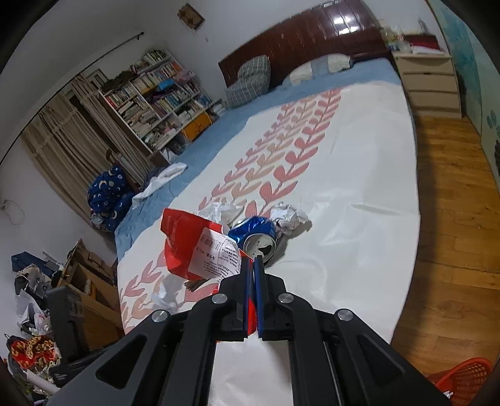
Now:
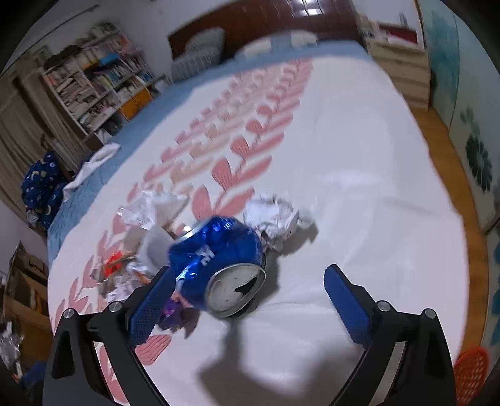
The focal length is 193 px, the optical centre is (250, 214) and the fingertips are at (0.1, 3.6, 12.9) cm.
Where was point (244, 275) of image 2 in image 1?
[263, 241]
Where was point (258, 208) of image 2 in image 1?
[277, 211]
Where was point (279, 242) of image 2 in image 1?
[288, 230]
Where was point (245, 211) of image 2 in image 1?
[271, 212]
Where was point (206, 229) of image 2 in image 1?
[250, 222]
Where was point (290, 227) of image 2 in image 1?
[292, 221]
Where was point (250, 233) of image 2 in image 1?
[269, 222]
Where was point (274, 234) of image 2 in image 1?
[282, 223]
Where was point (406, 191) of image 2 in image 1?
[378, 199]
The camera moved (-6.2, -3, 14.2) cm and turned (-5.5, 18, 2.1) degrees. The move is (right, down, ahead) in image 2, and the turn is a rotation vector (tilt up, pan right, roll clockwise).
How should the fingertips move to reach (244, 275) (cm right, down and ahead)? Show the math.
Match in image 1: (263, 241)
Lens distortion: small
Corrected for the turn = (263, 241) rotated by (5.5, -18, -2.1) degrees = (202, 223)
Parallax in y = 223 - 275 = -52 px
Pixels from centre = 223 - 214 = 9 px
Depth = (focal length * move down - pixels from centre * move ahead) / parallax = (193 * (-3) - 9 * 14.2) / (-52) = (-579 - 127.8) / (-52) = -706.8 / (-52) = 13.6 cm
Right of the camera ~ -0.5 cm
Down from the camera ~ 4.5 cm
Offset = (right, down, depth) - fingertips = (-0.5, 4.5, 13.6) - (0.1, 3.6, 12.9) = (-0.6, 0.9, 0.7) cm
Is that point where the fingertips would close? maybe
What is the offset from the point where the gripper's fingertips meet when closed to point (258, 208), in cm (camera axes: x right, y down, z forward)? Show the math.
Match in image 1: (277, 211)
Lens distortion: small
Corrected for the turn = (277, 211) rotated by (5.5, -18, -2.1) degrees = (215, 192)
Parallax in x = 215 - 258 = -43 px
Pixels from centre = 215 - 250 = -35 px
Depth = (focal length * move right - pixels from centre * move ahead) / parallax = (193 * (-6.2) - (-35) * 14.2) / (-43) = (-1196.6 - (-497)) / (-43) = -699.6 / (-43) = 16.3 cm
Right of the camera = (x - centre x) * depth / focal length = (258 - 250) * 16.3 / 193 = 0.7 cm
Down from the camera = (y - centre y) * depth / focal length = (208 - 214) * 16.3 / 193 = -0.5 cm
Offset = (right, down, depth) - fingertips = (0.7, -0.5, 16.3) - (0.1, 3.6, 12.9) = (0.6, -4.1, 3.4) cm
Is that point where the fingertips would close? no
